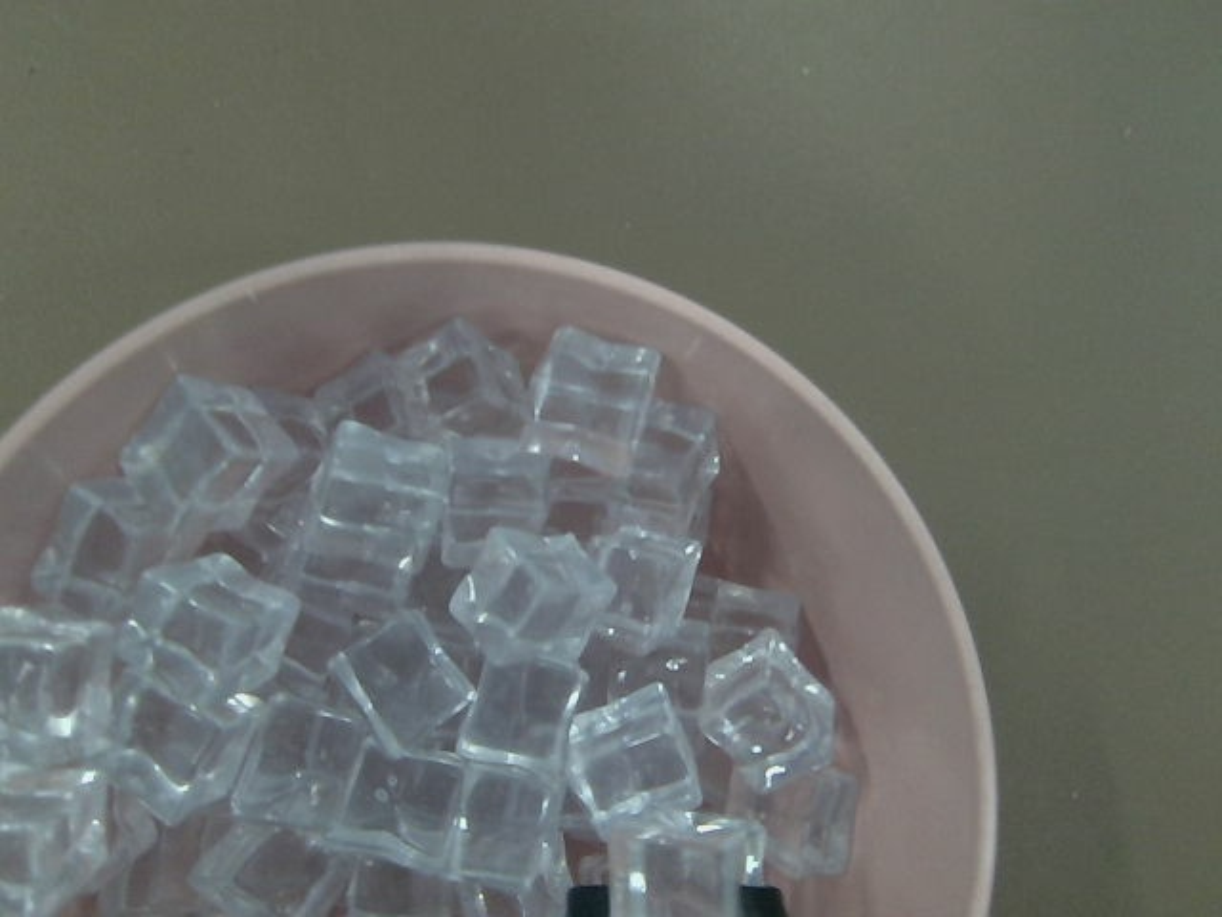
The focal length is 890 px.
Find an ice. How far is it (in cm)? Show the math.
Position in the image: (592, 383)
Opposite edges: (571, 459), (604, 341)
Span in the image = √((604 - 571)² + (459 - 341)²) = 123 px
True span ≈ 2.6 cm
Depth = focal length × true span / span in the image = 890 × 2.6 / 123 = 18.8 cm
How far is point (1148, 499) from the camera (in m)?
0.286
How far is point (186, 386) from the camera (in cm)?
16.6
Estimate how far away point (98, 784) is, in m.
0.172
